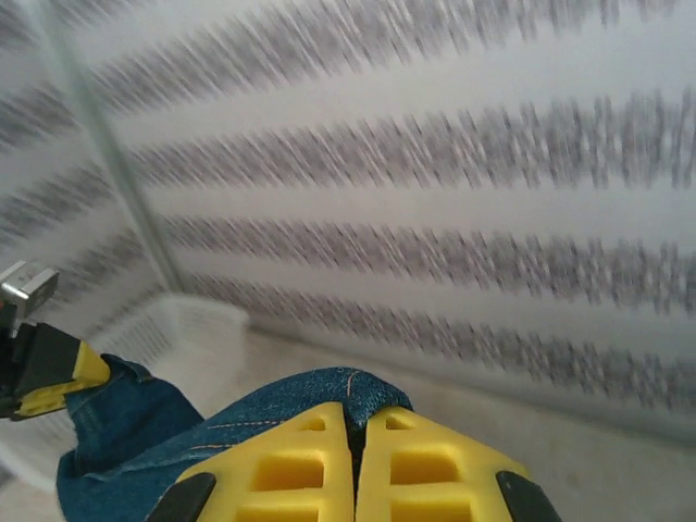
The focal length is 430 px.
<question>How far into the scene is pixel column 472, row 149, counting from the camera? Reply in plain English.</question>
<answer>Pixel column 472, row 149 has a depth from the camera of 0.439 m.</answer>
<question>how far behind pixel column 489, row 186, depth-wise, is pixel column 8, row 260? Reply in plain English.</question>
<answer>Compared with pixel column 489, row 186, pixel column 8, row 260 is farther from the lens by 0.238 m.</answer>
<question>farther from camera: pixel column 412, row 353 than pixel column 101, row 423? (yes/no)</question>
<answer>yes</answer>
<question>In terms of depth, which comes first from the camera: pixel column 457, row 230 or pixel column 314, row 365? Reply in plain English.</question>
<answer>From the camera's viewpoint, the closer of pixel column 457, row 230 and pixel column 314, row 365 is pixel column 457, row 230.</answer>
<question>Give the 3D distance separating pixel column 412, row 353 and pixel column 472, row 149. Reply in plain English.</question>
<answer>The direct distance between pixel column 412, row 353 and pixel column 472, row 149 works out to 0.332 m.</answer>
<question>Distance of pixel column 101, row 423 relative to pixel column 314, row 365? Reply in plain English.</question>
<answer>A straight line from pixel column 314, row 365 to pixel column 101, row 423 would be 0.402 m long.</answer>
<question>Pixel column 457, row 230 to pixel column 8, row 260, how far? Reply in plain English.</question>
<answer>In the real scene, pixel column 457, row 230 and pixel column 8, row 260 are separated by 0.706 m, point to point.</answer>
